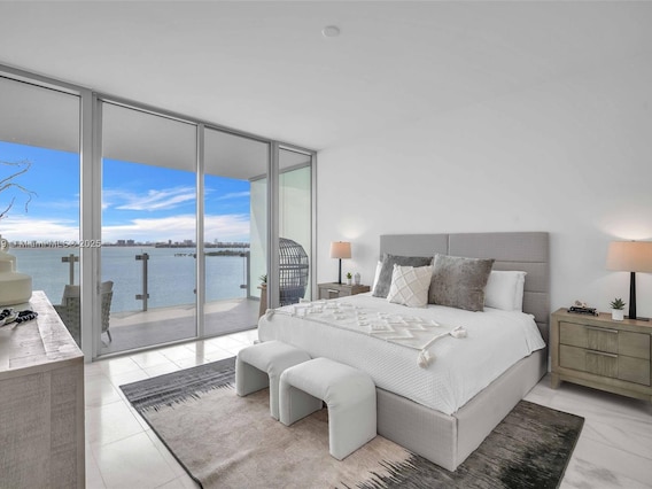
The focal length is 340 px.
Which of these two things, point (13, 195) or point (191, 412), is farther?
point (13, 195)

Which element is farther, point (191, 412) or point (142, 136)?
point (142, 136)

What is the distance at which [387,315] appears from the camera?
2908 millimetres

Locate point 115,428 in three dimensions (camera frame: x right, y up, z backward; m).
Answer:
(-1.44, -1.26, -2.30)

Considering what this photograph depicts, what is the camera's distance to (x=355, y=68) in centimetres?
302

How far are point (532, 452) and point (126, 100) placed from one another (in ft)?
15.5

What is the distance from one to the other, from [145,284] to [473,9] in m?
4.21

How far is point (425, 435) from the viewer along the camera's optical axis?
6.44ft

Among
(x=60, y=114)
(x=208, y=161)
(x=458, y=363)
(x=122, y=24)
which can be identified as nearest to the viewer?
(x=458, y=363)

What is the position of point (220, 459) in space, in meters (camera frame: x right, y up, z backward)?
(-0.61, -1.25, -1.97)

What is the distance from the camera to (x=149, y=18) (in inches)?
92.9

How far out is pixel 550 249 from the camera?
10.9ft

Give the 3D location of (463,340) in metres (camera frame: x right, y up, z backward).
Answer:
(0.90, -0.63, -2.23)

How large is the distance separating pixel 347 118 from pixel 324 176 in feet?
4.71

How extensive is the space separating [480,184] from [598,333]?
1803 millimetres

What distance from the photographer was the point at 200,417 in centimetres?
243

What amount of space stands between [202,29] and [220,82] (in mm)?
787

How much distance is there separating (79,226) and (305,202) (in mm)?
3196

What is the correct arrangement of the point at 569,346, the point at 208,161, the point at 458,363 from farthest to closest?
the point at 208,161 > the point at 569,346 > the point at 458,363

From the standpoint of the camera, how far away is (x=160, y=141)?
416 cm

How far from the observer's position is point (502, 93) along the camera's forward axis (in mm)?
3553

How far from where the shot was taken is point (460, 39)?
2.62 meters

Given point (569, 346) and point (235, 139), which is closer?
point (569, 346)
